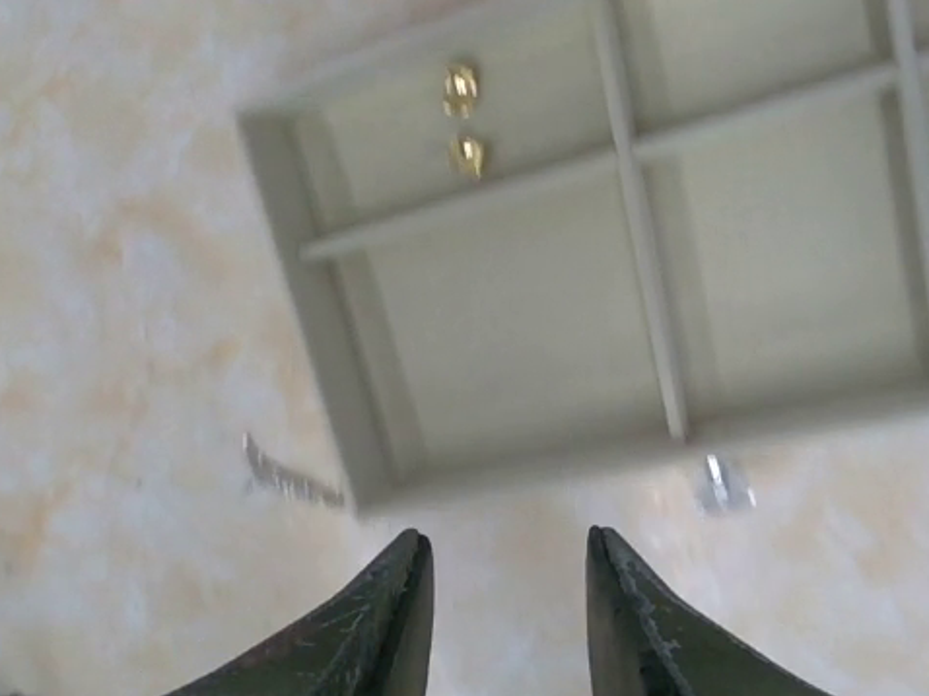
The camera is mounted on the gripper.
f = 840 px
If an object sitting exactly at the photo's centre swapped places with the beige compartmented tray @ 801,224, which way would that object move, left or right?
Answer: right
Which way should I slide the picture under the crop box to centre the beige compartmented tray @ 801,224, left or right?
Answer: left
